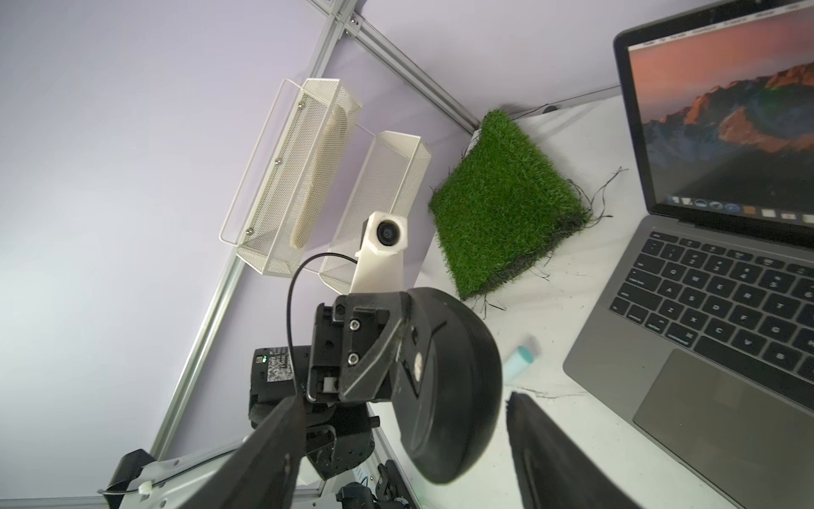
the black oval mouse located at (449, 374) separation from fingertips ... 1.9cm
